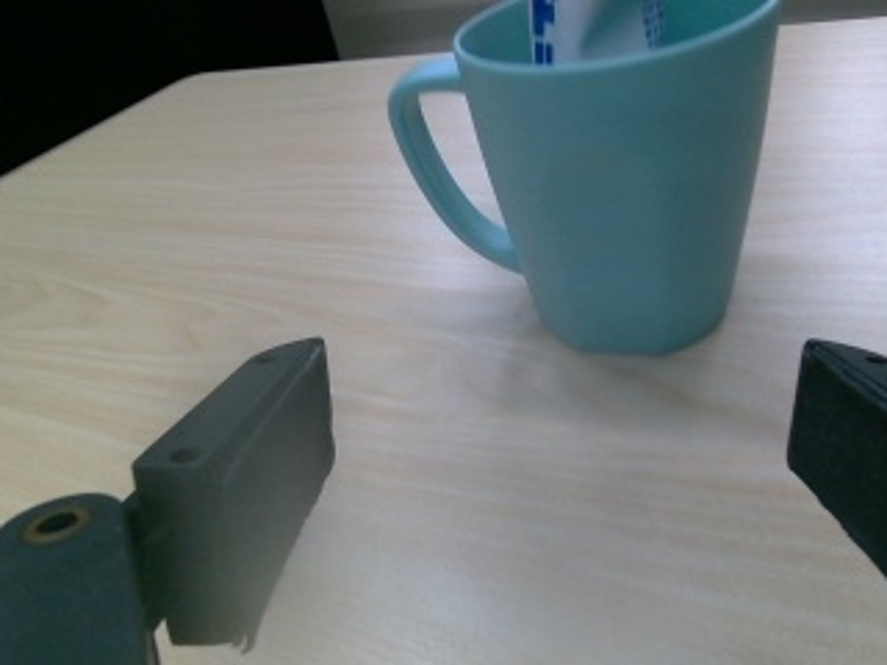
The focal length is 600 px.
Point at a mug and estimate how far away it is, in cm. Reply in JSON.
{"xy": [627, 178], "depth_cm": 15.4}
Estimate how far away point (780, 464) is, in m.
0.163
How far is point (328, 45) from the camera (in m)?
1.393
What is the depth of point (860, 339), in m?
0.190
